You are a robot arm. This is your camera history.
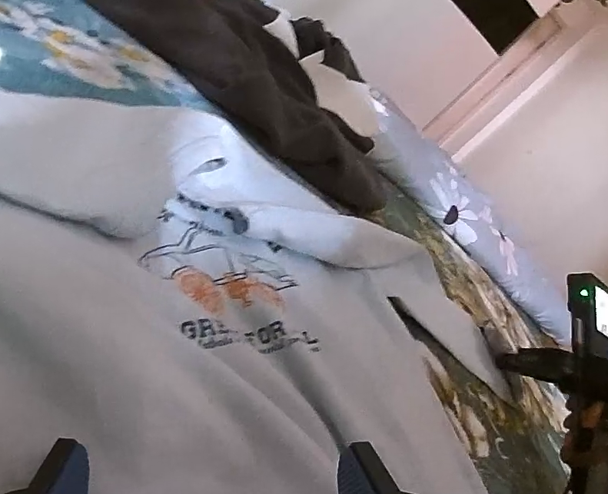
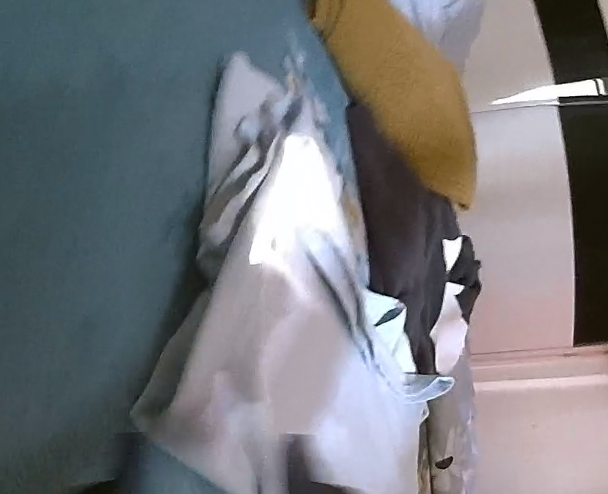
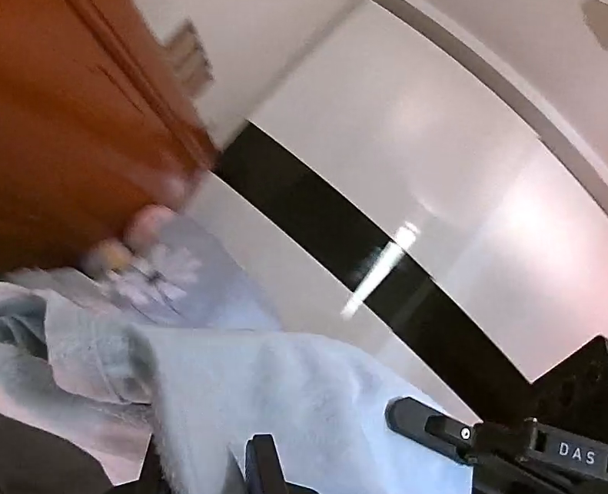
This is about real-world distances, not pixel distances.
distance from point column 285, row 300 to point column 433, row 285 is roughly sixty-six centimetres
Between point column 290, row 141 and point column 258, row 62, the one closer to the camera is point column 258, row 62.
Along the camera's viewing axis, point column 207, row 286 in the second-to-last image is twenty centimetres out.
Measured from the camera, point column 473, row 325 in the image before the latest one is two hundred two centimetres away.
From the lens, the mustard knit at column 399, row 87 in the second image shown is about fifty-two centimetres away.
